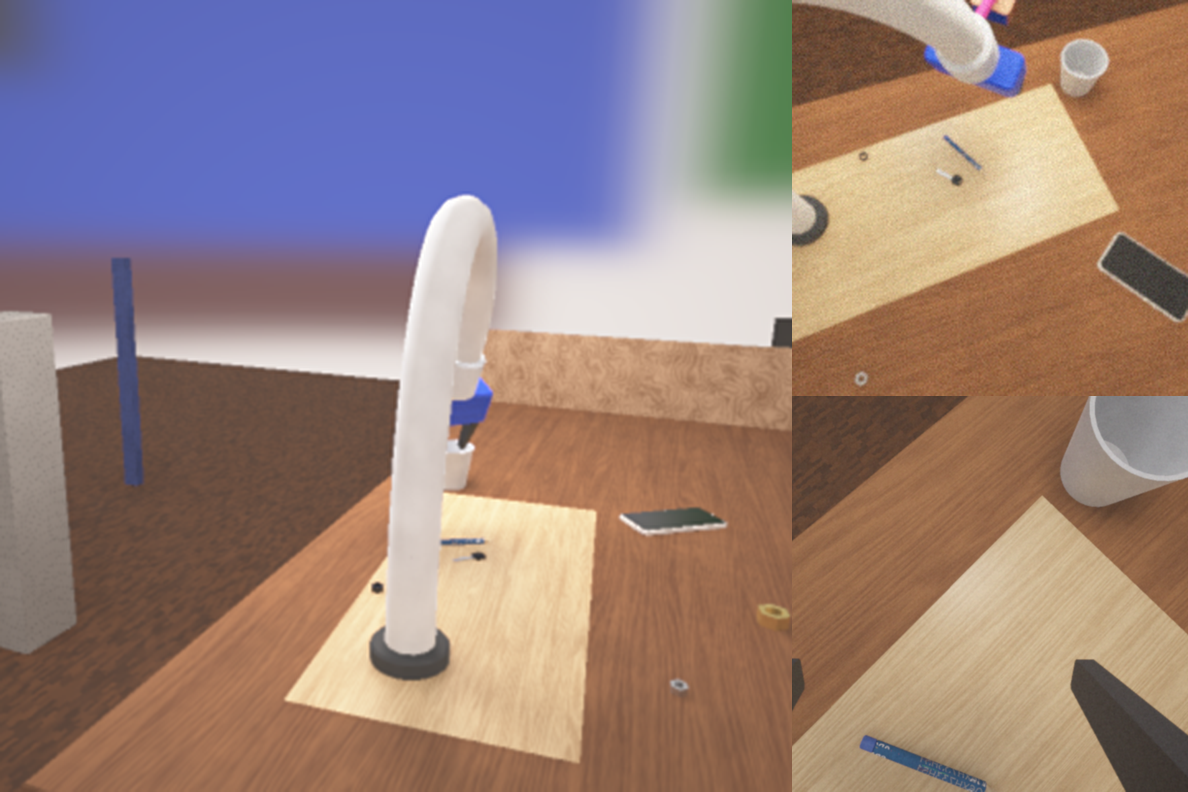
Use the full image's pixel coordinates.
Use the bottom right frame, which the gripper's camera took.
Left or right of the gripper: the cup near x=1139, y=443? right
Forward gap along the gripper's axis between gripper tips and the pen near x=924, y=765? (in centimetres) about 6.6 centimetres
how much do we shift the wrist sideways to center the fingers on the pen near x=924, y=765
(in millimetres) left 12 millimetres
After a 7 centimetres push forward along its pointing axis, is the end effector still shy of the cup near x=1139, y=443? yes
